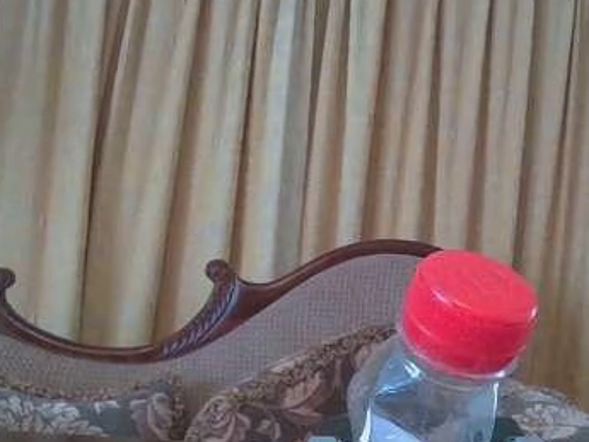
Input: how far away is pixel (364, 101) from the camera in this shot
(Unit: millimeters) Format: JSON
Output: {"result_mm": 2452}
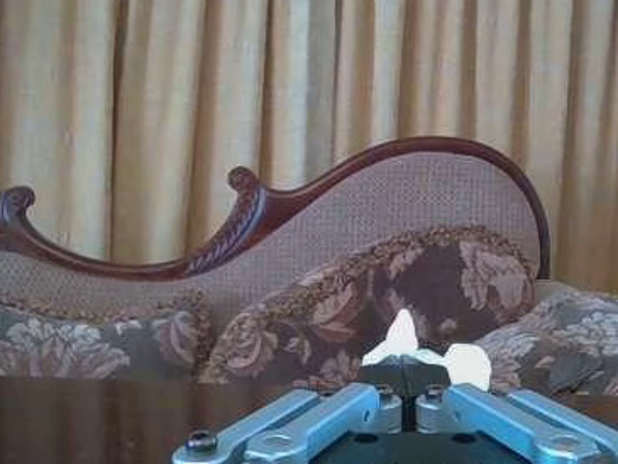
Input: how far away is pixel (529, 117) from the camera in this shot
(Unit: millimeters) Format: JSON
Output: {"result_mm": 2232}
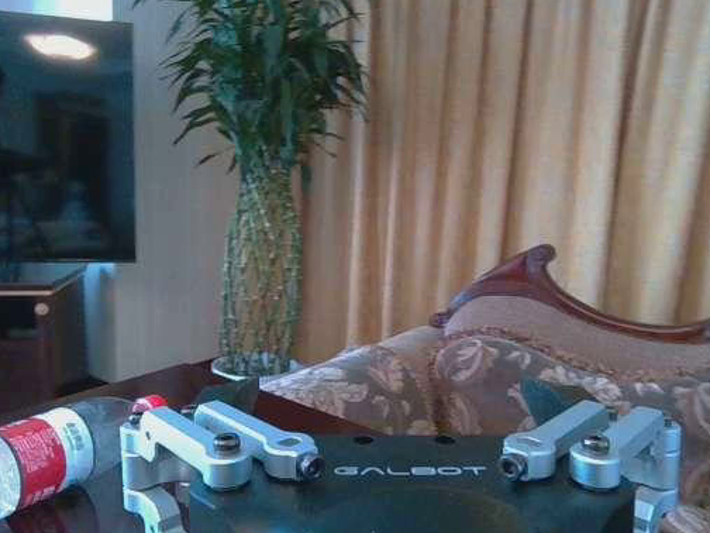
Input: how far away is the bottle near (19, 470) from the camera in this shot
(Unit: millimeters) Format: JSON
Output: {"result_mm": 386}
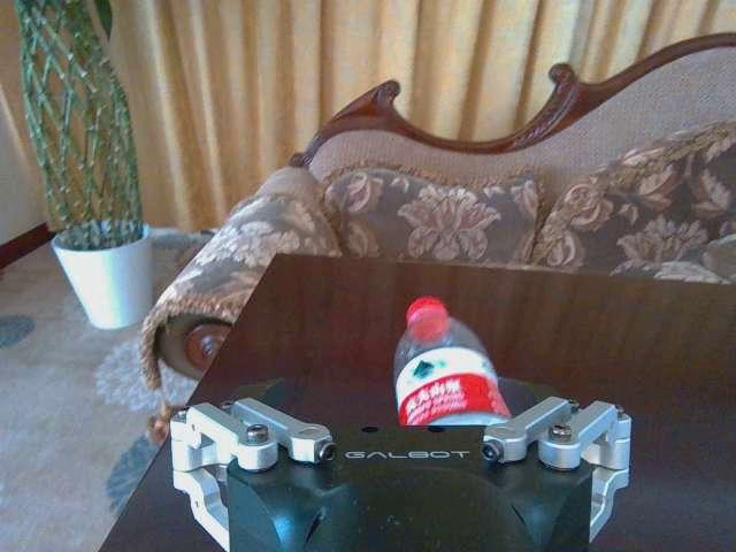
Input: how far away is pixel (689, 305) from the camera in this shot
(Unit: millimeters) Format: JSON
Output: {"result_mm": 461}
